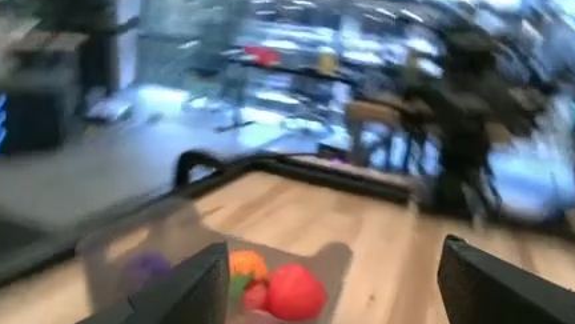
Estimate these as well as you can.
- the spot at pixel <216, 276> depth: 0.3 ft
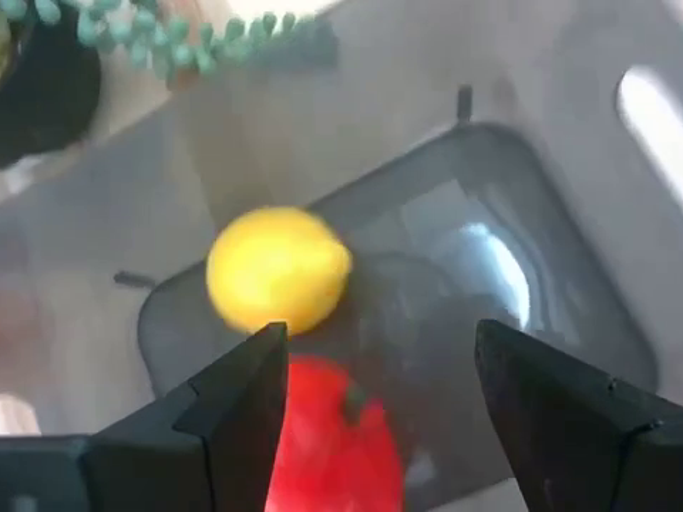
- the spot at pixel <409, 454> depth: 0.5 ft
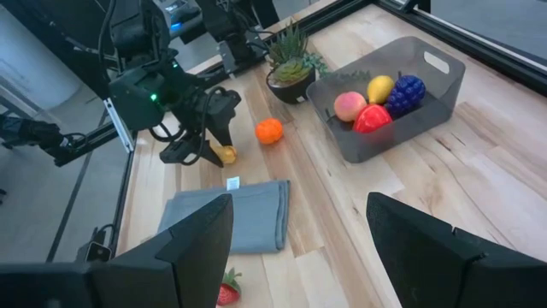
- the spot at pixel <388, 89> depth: 1.5 ft
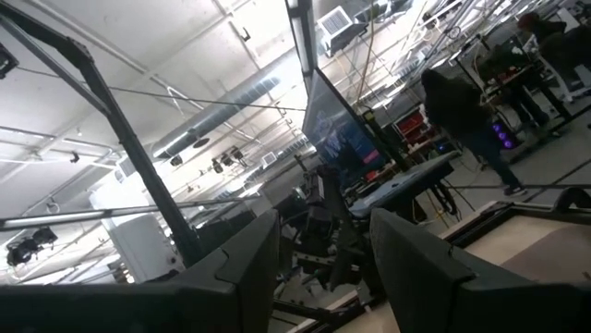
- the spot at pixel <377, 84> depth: 15.6 ft
